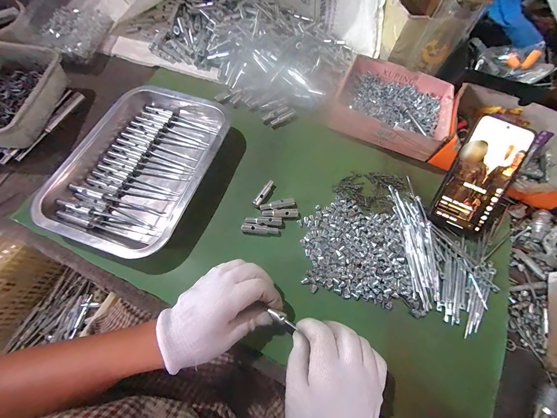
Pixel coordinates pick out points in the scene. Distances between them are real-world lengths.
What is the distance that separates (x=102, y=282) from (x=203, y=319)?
0.170 m

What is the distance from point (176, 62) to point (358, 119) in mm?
356

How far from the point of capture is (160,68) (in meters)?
0.463

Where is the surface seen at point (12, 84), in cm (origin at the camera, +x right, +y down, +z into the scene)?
(-44.4, -20.8, 40.9)

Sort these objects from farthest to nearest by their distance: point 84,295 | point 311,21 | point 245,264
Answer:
point 84,295
point 311,21
point 245,264

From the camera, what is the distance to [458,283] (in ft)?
1.065

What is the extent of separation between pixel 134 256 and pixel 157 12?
1.724ft

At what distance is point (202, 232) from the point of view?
1.097 feet

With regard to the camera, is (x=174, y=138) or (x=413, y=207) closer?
(x=413, y=207)

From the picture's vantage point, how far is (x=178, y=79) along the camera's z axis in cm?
45.1

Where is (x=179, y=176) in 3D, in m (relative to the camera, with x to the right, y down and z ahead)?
(-0.151, -0.050, 0.374)

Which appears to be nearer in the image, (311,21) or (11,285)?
(311,21)

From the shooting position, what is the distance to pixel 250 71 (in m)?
0.439

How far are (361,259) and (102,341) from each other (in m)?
0.311

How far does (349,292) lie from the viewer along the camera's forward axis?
0.316 m

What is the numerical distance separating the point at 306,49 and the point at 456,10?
227mm

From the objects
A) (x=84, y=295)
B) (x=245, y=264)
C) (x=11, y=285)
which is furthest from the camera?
(x=84, y=295)

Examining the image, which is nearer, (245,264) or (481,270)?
(245,264)

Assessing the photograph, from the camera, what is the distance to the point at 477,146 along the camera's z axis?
33.6 centimetres

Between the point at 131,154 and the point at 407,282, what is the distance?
43.5cm

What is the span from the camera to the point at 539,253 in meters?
0.347

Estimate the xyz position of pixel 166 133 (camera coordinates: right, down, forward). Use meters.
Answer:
(-0.183, -0.123, 0.401)

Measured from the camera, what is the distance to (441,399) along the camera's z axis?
27.9cm
